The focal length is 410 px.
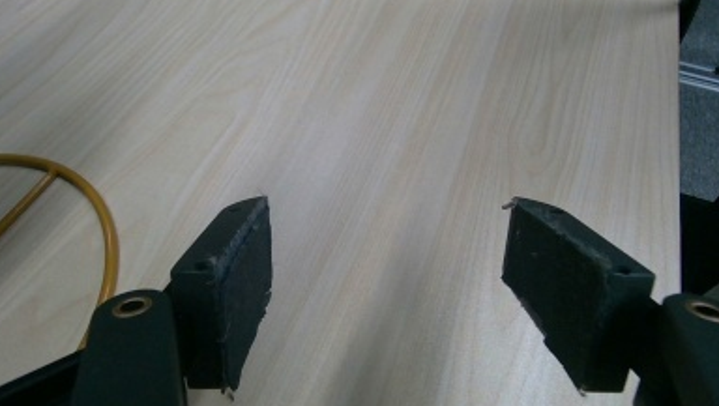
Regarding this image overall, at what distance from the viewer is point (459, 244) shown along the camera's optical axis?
0.189 m

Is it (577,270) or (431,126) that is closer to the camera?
(577,270)

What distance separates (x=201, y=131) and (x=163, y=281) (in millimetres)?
86

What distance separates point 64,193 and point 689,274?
19.23 inches

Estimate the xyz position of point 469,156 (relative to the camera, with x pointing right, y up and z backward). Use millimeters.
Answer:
(57, 25, -214)

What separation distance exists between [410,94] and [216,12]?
15.0 cm

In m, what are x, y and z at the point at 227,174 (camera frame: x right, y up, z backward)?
(-0.068, 0.014, -0.207)

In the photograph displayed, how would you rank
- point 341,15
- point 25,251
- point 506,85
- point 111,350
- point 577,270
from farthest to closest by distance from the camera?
point 341,15 → point 506,85 → point 25,251 → point 577,270 → point 111,350

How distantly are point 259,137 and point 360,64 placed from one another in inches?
3.12

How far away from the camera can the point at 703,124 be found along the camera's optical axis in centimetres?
111.1

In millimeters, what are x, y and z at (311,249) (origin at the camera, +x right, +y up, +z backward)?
(-22, -21, -187)

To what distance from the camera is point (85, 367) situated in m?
0.056

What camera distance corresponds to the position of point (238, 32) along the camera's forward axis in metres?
0.264

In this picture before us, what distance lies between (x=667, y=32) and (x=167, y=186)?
321 mm

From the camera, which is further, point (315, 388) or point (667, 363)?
point (315, 388)

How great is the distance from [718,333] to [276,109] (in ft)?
0.688

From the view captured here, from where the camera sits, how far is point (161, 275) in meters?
0.180

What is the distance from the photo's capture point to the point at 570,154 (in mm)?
215

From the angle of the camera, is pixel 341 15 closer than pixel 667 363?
No

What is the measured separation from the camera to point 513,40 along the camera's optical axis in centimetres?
26.1

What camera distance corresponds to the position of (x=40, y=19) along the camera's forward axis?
27.1 cm

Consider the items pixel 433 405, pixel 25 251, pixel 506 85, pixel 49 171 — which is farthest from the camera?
pixel 506 85

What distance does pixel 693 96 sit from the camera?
1.162 meters
